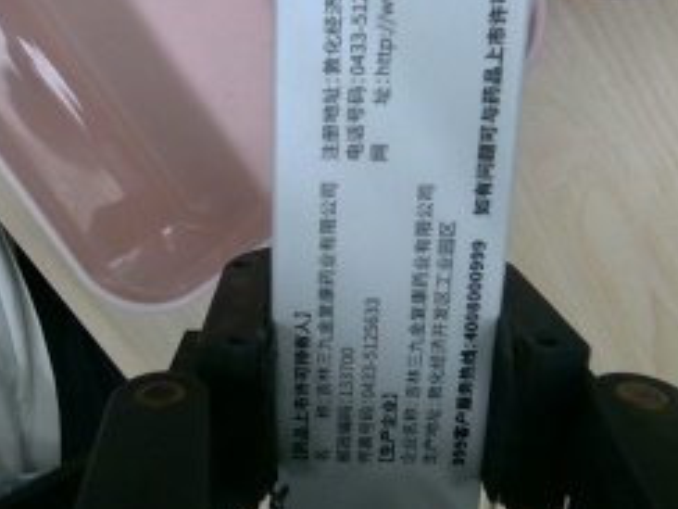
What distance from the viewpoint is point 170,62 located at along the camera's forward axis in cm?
28.7

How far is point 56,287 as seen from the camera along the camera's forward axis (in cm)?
30.7

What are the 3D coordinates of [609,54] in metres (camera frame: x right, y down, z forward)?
(0.132, -0.098, 0.300)

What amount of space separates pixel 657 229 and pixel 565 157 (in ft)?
0.208

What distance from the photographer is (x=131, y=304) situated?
181mm

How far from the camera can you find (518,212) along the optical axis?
31.3 cm

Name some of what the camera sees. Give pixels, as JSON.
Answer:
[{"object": "pink box", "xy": [68, 107]}]

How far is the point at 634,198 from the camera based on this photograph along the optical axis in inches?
12.45

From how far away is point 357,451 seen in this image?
0.082 metres

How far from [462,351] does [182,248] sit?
21.4 centimetres

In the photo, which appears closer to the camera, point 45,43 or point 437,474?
point 437,474

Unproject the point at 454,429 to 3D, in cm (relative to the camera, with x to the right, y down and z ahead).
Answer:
(1.5, 2.3, 8.2)

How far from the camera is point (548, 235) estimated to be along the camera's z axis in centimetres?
31.7

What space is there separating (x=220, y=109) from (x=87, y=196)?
0.308 ft

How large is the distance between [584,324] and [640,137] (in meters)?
0.100

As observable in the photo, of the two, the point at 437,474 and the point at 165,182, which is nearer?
the point at 437,474

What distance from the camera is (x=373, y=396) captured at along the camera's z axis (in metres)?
0.081

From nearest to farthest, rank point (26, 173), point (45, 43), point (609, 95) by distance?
point (26, 173)
point (45, 43)
point (609, 95)
